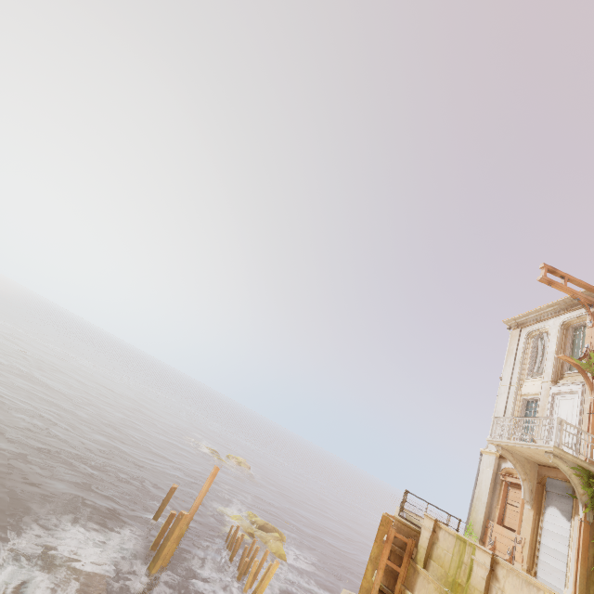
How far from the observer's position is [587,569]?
385 inches

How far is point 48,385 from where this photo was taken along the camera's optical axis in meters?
40.5

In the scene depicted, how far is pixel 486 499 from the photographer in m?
14.6

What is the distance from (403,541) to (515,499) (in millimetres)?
6606

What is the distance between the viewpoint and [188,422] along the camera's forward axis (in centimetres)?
7244

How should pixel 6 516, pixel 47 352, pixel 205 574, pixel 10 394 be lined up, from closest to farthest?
1. pixel 6 516
2. pixel 205 574
3. pixel 10 394
4. pixel 47 352

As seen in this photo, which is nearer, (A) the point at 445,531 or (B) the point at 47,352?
(A) the point at 445,531

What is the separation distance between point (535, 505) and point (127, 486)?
2770 cm

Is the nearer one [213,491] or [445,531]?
[445,531]

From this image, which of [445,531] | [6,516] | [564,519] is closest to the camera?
[445,531]

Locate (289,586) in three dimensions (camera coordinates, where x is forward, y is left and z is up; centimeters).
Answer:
(2270, 60, -2210)

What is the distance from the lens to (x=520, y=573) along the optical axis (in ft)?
25.2

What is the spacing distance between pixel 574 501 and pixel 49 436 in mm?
35458

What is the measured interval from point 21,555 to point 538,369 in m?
25.7

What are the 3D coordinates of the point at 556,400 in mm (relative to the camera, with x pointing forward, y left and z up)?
(13977, -12208, -4870)

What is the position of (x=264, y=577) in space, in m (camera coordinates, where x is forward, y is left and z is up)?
(17.41, 1.93, -16.45)

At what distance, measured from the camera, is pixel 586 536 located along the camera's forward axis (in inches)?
399

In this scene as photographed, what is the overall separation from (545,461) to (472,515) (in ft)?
16.7

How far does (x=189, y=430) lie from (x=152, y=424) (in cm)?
1485

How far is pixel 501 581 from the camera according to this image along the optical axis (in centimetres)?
797

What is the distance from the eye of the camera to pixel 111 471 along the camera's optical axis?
84.4ft

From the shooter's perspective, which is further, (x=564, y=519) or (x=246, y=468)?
(x=246, y=468)

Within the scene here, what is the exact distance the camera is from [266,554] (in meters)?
18.5
